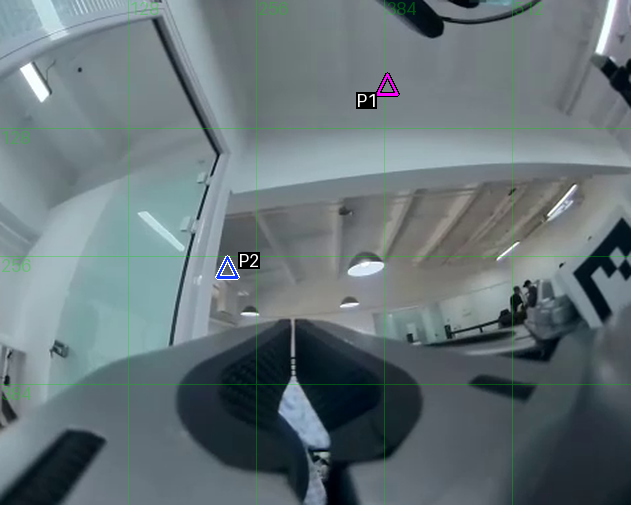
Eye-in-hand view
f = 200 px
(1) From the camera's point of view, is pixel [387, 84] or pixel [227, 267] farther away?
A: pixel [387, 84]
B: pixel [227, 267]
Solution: B
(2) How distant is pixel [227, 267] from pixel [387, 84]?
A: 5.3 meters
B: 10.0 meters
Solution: A
